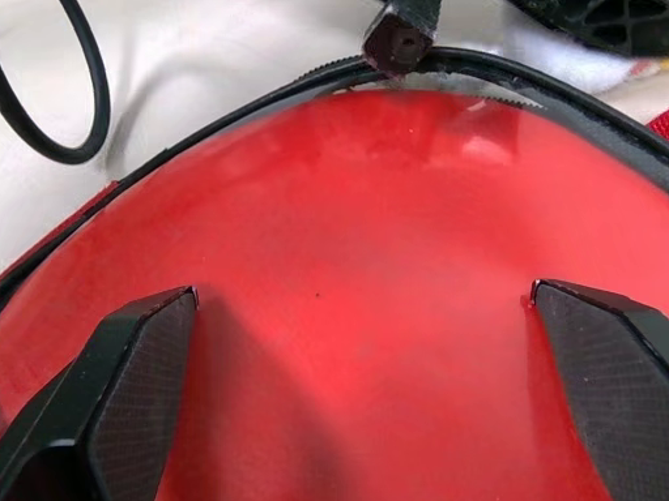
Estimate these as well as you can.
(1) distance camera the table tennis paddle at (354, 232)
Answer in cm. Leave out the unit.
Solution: 11.2
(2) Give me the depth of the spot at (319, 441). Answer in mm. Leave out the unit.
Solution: 92
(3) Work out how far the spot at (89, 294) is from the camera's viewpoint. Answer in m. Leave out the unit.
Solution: 0.109
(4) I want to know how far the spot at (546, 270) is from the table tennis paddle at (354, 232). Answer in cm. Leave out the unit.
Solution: 4.1
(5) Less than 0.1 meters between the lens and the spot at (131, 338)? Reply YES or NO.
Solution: YES.
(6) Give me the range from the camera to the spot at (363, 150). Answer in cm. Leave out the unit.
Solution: 12.4
